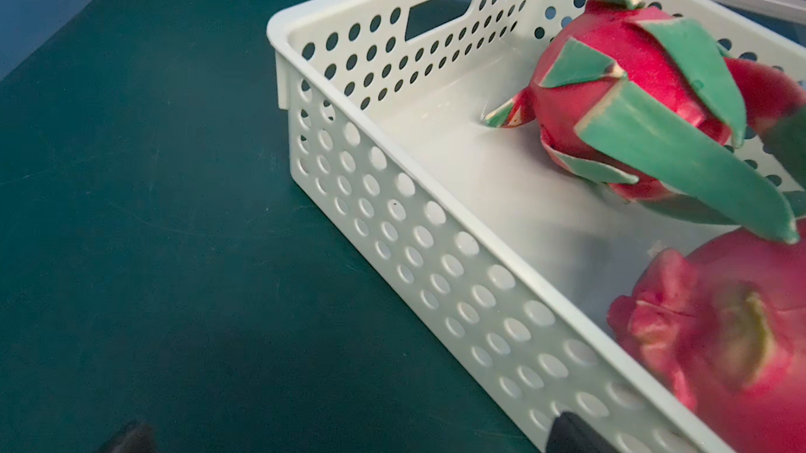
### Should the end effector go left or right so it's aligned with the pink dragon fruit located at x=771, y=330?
Right.

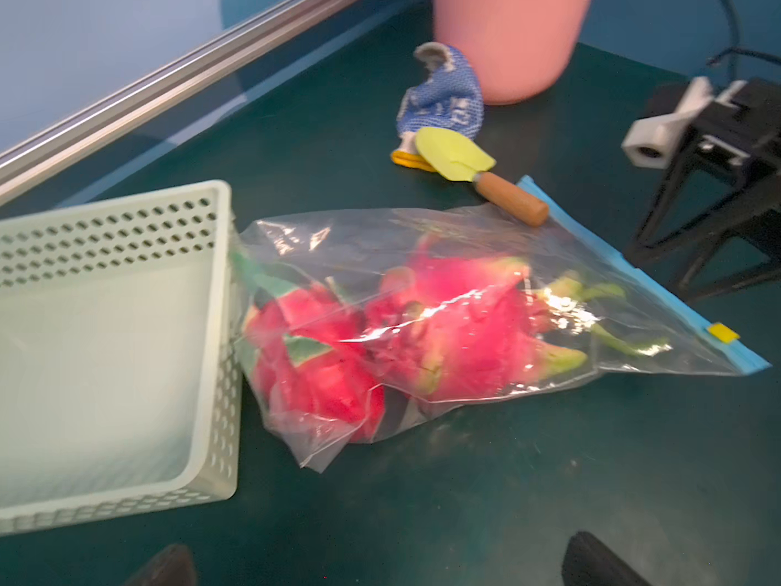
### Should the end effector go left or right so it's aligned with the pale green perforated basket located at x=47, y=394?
Left.

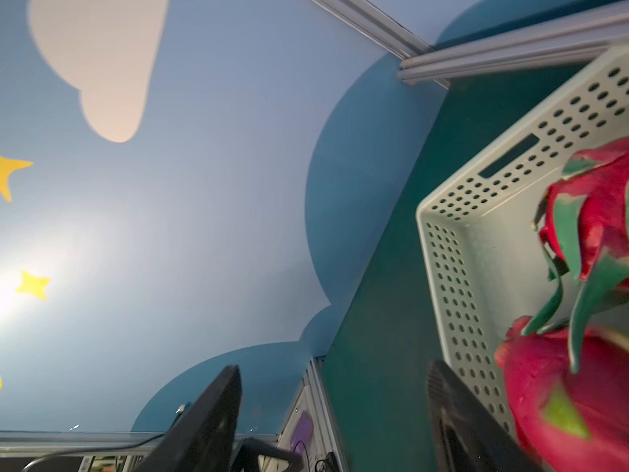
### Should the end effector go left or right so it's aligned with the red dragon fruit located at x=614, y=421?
Right.

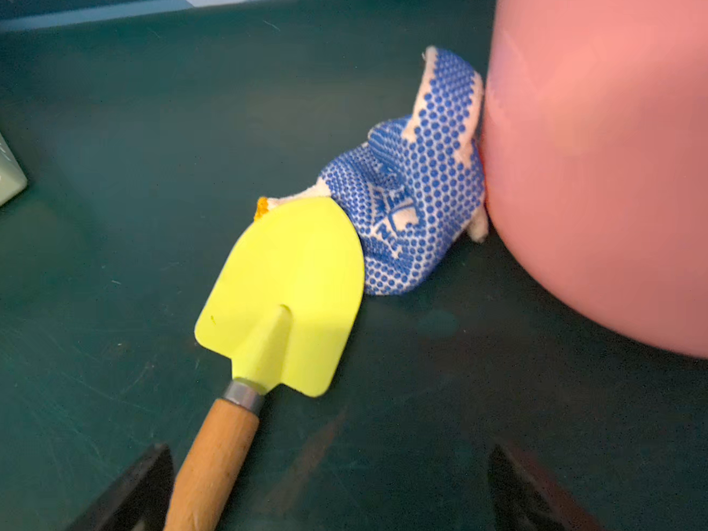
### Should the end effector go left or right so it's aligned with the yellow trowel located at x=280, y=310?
Left.

